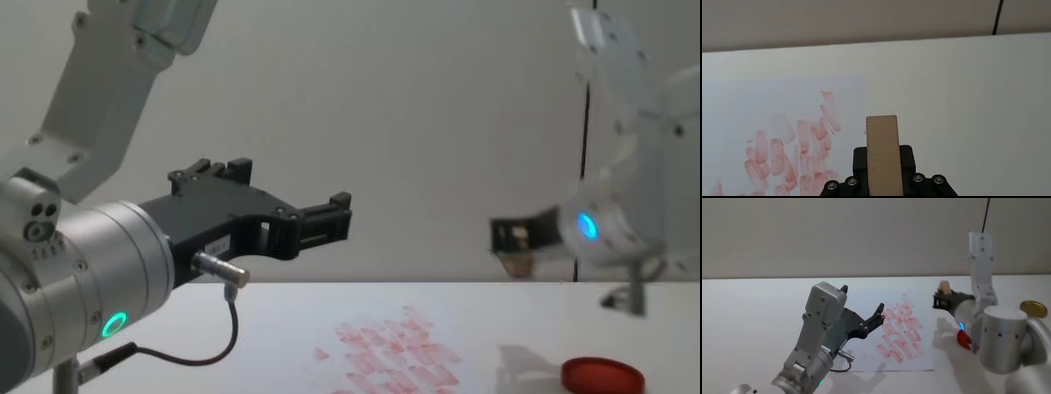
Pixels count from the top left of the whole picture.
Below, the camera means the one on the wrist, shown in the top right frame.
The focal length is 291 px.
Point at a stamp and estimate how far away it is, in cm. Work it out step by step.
Location: (883, 157)
Edges: (867, 160), (900, 158)
Size in the image = √((900 − 867)² + (160 − 158)²) = 33 px
True size ≈ 1.9 cm
Distance from the camera = focal length × true size / size in the image = 291 × 1.9 / 33 = 16.8 cm
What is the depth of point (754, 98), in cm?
34.8
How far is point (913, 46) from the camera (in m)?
0.38
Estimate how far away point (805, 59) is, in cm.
38.2
